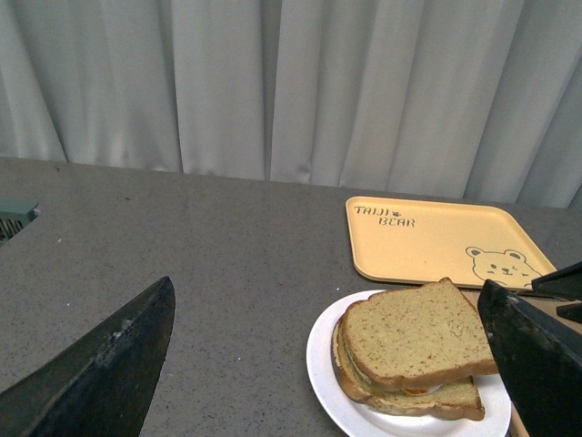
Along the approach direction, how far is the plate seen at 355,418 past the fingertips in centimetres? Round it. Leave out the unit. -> 11
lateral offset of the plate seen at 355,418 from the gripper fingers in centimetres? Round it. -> right by 5
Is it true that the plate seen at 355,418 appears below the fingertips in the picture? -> yes
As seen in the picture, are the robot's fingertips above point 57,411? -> yes
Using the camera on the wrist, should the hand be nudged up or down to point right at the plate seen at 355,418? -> down
